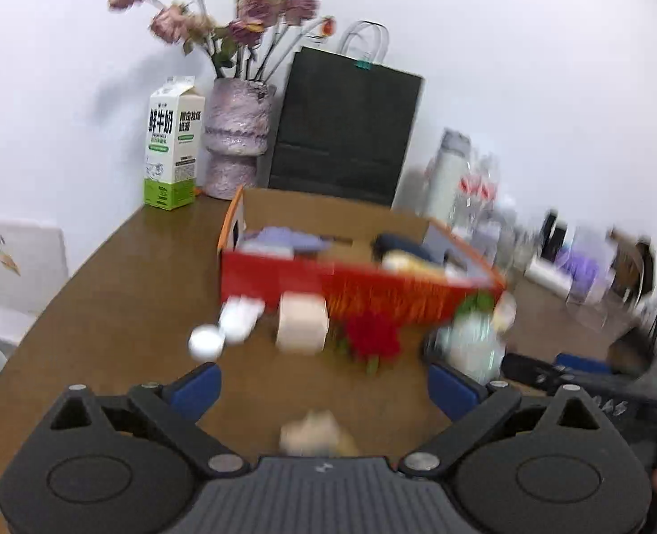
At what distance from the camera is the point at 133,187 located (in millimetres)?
685

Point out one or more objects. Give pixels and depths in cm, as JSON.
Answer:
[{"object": "black paper bag", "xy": [345, 131], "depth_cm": 59.8}, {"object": "white bottle", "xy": [226, 328], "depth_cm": 27.5}, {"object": "red flower", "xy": [374, 341], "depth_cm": 29.0}, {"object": "beige block", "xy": [302, 326], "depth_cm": 28.3}, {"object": "red cardboard box", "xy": [360, 297], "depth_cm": 32.7}, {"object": "milk carton", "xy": [172, 144], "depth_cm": 47.1}]

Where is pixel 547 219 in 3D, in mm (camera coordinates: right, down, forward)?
(663, -150, 851)

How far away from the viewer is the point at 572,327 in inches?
18.47

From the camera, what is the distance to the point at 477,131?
723 mm

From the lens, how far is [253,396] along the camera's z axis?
236mm

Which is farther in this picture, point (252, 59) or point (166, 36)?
point (252, 59)

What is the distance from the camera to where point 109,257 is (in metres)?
0.356

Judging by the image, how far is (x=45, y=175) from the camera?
0.618 m

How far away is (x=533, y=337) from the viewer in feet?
1.336

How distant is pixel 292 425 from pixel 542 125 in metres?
0.940

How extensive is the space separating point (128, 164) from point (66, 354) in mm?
599

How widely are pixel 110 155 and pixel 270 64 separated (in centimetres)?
42.6

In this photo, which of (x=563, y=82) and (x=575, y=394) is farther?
(x=563, y=82)

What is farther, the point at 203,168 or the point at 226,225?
the point at 203,168

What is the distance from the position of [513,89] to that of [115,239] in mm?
915

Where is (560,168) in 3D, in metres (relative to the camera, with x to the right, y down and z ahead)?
(0.686, -0.299, 0.787)

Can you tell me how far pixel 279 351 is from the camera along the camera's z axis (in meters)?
0.286
